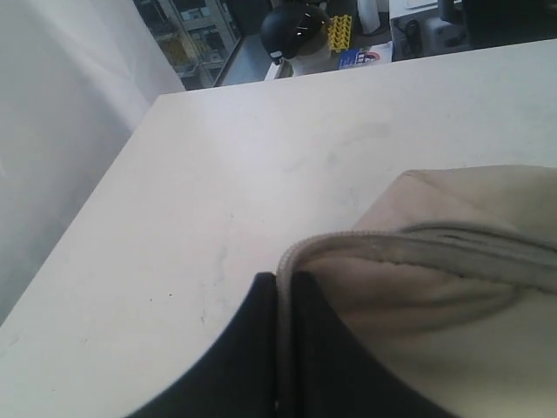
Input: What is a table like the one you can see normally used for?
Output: Holding things on a flat surface
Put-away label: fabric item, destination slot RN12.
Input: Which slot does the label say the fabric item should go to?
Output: The label says the fabric item should go to slot RN12.
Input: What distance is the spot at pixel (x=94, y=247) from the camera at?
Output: In camera coordinates, the spot at pixel (x=94, y=247) has a depth of 559 mm.
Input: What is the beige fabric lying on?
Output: The beige fabric is lying on the white tabletop.
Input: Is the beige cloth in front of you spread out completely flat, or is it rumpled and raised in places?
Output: The beige cloth is rumpled and raised in places.
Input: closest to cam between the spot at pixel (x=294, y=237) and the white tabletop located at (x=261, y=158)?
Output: In the depth comparison of the spot at pixel (x=294, y=237) and the white tabletop located at (x=261, y=158), the closer one is the spot at pixel (x=294, y=237).
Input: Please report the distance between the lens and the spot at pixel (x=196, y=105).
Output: Relative to the camera, the spot at pixel (x=196, y=105) sits at a depth of 745 mm.
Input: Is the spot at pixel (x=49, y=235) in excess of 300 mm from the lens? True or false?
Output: true
